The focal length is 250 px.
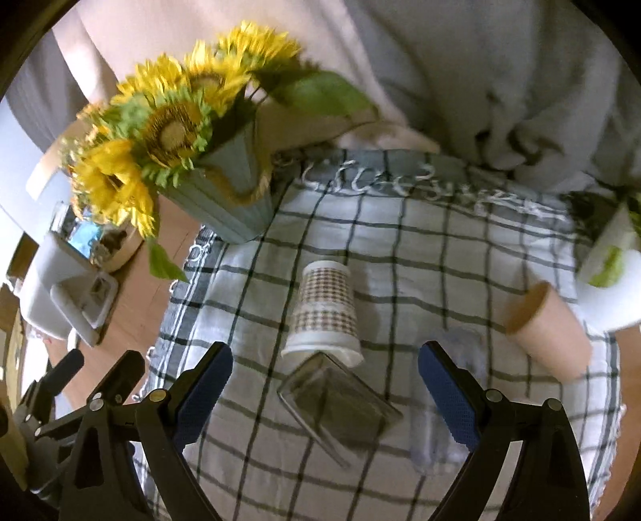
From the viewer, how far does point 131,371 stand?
10.7 centimetres

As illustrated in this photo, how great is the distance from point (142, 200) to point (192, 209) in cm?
11.9

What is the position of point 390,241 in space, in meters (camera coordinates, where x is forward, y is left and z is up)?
(0.298, -0.083, 0.043)

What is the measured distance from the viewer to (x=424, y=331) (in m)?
0.240

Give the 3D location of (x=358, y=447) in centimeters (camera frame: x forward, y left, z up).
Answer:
(19.6, -3.4, -16.6)

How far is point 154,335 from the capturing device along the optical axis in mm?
297

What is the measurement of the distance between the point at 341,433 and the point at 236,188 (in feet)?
0.897

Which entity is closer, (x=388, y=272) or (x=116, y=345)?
(x=388, y=272)

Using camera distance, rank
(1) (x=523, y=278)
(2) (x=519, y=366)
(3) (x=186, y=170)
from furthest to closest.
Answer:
1. (1) (x=523, y=278)
2. (2) (x=519, y=366)
3. (3) (x=186, y=170)

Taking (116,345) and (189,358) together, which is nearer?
(189,358)

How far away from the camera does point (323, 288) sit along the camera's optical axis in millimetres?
226

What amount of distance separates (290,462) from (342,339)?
0.481 feet

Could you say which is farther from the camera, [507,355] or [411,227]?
[411,227]

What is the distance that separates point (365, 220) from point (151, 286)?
0.359m

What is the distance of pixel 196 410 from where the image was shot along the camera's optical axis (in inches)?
2.86

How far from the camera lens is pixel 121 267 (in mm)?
385

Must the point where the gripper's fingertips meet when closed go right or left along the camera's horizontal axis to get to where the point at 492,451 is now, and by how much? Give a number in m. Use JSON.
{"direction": "right", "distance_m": 0.045}

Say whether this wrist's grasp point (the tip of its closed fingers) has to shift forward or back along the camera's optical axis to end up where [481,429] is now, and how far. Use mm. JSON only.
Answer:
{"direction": "back", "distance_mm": 75}

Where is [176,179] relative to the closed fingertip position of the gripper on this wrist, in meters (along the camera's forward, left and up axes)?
(0.002, 0.096, 0.099)

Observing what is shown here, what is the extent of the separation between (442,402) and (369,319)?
177 mm

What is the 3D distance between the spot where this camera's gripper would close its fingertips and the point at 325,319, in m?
0.073

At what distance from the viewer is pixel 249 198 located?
0.263 metres

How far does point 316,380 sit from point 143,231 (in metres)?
0.216

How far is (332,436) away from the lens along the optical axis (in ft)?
0.674

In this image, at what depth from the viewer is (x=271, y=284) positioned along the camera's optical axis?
0.976 feet

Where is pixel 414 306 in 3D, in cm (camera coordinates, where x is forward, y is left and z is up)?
(25.5, -9.9, -3.4)

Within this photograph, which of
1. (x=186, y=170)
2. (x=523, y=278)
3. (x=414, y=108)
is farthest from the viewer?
(x=414, y=108)
